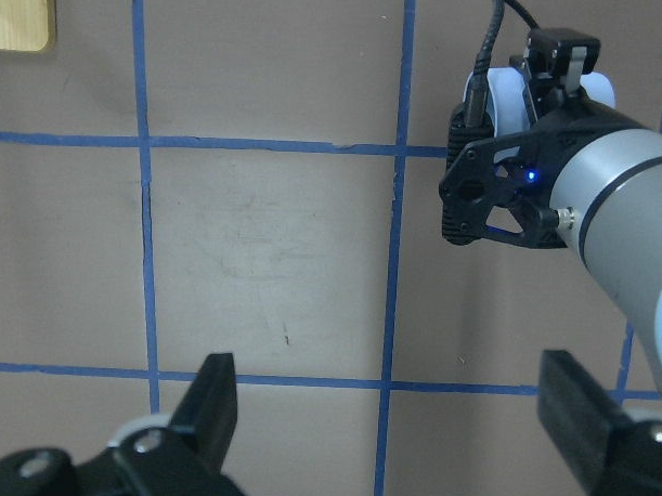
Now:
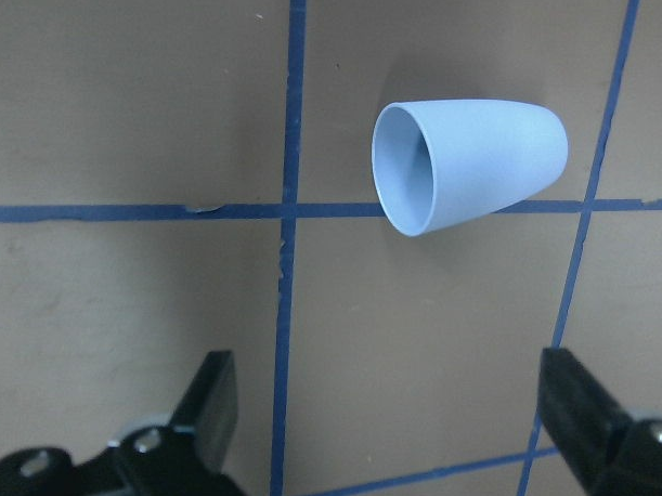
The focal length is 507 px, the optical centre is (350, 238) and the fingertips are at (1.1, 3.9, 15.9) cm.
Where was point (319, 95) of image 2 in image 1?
[423, 68]
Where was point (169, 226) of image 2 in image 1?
[322, 157]
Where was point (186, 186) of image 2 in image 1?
[334, 130]
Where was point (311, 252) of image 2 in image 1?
[416, 183]
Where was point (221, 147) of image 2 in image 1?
[357, 104]
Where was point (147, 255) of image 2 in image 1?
[307, 175]
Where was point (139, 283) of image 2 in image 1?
[300, 194]
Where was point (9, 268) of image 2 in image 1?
[227, 177]
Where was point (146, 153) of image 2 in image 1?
[311, 107]
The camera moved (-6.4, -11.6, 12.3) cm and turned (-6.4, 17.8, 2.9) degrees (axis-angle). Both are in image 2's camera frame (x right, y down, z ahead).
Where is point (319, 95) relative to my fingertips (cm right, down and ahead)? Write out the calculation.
Same point in image 1: (423, 68)
Lens distortion: small
With the camera's turn undone = (423, 68) rotated by (6.4, -17.8, -2.9) degrees = (253, 1)
Parallax in y = 1 - 95 = -94 px
Pixels from centre = 1 - 238 = -237 px
Depth = (focal length * move down - pixels from centre * move ahead) / parallax = (507 * (-11.6) - (-237) * 12.3) / (-94) = (-5881.2 - (-2915.1)) / (-94) = -2966.1 / (-94) = 31.6 cm
Right of the camera = (x - centre x) * depth / focal length = (319 - 350) * 31.6 / 507 = -1.9 cm
Down from the camera = (y - centre y) * depth / focal length = (95 - 238) * 31.6 / 507 = -8.9 cm
From the fingertips = (right, down, depth) - fingertips = (-1.9, -8.9, 31.6) - (1.1, 3.9, 15.9) = (-3.0, -12.8, 15.7) cm
Would the fingertips close on that exact spot? no
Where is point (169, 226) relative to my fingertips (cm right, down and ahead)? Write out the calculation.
Same point in image 1: (322, 157)
Lens distortion: small
With the camera's turn undone = (322, 157) rotated by (6.4, -17.8, -2.9) degrees = (147, 95)
Parallax in y = 95 - 226 = -131 px
Pixels from centre = 95 - 238 = -143 px
Depth = (focal length * move down - pixels from centre * move ahead) / parallax = (507 * (-11.6) - (-143) * 12.3) / (-131) = (-5881.2 - (-1758.9)) / (-131) = -4122.3 / (-131) = 31.5 cm
Right of the camera = (x - centre x) * depth / focal length = (169 - 350) * 31.5 / 507 = -11.2 cm
Down from the camera = (y - centre y) * depth / focal length = (226 - 238) * 31.5 / 507 = -0.7 cm
From the fingertips = (right, down, depth) - fingertips = (-11.2, -0.7, 31.5) - (1.1, 3.9, 15.9) = (-12.3, -4.6, 15.6) cm
Would the fingertips close on that exact spot? no
